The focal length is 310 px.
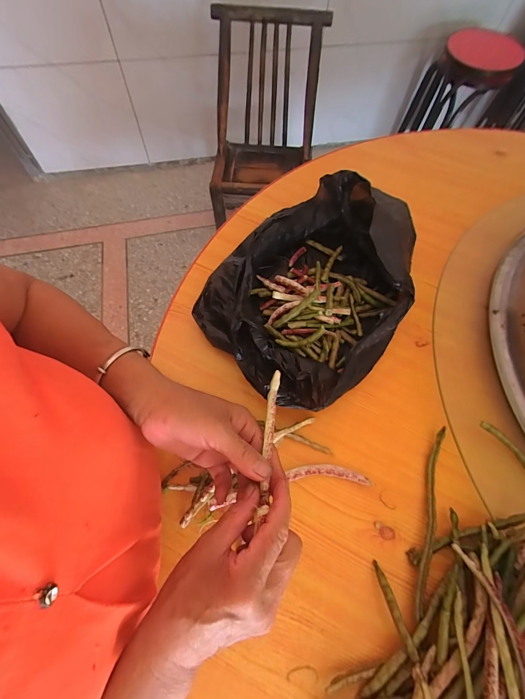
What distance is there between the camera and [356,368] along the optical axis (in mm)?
375

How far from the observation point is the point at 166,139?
143.3 cm

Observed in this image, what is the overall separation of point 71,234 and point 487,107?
1.83 metres

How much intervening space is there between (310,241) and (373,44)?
3.831 feet

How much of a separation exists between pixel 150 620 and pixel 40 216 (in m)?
1.71

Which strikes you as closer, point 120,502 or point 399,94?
point 120,502

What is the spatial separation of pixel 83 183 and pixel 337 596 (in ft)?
6.09

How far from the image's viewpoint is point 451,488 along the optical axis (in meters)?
0.35

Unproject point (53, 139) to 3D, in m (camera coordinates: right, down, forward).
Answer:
(-0.905, -0.911, 1.346)

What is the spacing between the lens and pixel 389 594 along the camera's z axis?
11.61 inches

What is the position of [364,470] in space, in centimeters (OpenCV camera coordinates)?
(11.7, 14.0, 35.8)

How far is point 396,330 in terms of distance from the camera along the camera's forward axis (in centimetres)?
42.4

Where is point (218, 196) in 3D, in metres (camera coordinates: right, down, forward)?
(-0.158, -0.553, 1.126)

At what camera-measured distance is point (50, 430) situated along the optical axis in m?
0.19

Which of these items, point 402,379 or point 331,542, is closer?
point 331,542

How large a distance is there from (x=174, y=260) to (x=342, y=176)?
3.374ft

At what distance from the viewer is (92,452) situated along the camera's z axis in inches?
8.27

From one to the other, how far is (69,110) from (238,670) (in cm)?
178.3

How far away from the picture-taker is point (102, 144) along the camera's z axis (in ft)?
4.62

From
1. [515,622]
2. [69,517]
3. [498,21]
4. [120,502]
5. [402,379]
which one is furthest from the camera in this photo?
[498,21]

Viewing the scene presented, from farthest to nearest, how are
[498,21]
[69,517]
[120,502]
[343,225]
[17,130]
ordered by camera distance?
1. [17,130]
2. [498,21]
3. [343,225]
4. [120,502]
5. [69,517]

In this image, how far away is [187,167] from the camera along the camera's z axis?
1.50 m

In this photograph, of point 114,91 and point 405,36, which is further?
point 114,91
